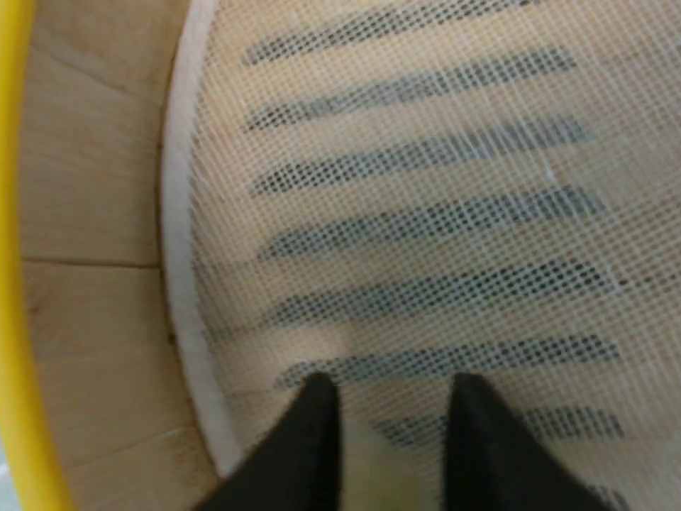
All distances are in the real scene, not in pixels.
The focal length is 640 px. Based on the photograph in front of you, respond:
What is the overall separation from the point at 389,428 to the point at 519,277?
0.126ft

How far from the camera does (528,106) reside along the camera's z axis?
0.390 feet

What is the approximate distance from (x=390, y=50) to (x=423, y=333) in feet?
0.183

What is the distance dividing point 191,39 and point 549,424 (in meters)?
0.105

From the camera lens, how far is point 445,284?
4.78 inches

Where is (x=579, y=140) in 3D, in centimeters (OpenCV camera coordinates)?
(4.4, -2.1, 11.6)

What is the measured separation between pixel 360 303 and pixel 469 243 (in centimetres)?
2.4

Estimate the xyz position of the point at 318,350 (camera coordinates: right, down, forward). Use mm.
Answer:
(-4, 19, 127)

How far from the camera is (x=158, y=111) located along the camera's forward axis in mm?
136

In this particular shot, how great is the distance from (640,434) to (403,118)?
0.240 ft

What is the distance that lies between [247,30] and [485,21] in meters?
0.048

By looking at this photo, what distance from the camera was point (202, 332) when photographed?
13.3 cm

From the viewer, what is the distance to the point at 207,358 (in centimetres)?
13.3

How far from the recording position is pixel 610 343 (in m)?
0.113

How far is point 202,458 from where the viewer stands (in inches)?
5.08

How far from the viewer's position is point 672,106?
112 millimetres

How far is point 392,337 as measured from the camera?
0.124 meters

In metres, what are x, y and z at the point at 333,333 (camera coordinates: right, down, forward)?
(-0.001, 0.016, 0.127)
